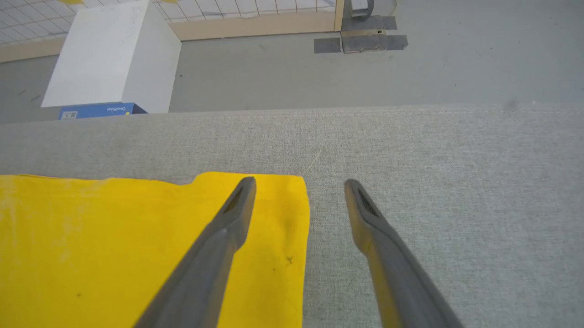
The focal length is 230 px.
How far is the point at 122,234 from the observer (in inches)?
6.34

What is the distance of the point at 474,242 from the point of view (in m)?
0.140

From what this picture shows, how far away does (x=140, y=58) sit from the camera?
1.719ft

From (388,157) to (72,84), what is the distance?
0.691 metres

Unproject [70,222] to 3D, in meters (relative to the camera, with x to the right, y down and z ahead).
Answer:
(-0.171, 0.047, 0.168)

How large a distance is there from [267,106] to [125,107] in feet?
1.041

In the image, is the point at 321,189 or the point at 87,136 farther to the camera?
the point at 87,136

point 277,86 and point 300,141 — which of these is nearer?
point 300,141

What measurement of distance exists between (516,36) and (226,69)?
81.2 centimetres

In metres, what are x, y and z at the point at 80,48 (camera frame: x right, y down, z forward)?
(-0.521, -0.281, 0.529)

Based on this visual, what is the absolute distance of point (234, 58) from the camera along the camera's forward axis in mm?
654

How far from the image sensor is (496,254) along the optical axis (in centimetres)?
13.6

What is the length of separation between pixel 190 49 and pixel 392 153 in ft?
2.384

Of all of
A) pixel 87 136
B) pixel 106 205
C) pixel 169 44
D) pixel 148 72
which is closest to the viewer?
pixel 106 205

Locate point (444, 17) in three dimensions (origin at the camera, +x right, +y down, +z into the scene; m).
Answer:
(0.434, -0.413, 0.619)

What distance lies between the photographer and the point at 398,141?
6.77 inches

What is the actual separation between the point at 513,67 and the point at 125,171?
84.6 cm

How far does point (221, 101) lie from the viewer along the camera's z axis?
61.7 centimetres

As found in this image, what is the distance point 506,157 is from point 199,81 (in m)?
0.685

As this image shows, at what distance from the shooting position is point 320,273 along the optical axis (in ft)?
0.462

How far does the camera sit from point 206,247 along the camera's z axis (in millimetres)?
69

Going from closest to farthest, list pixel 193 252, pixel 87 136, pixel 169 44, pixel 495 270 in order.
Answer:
pixel 193 252 < pixel 495 270 < pixel 87 136 < pixel 169 44

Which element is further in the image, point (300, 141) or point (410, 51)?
point (410, 51)
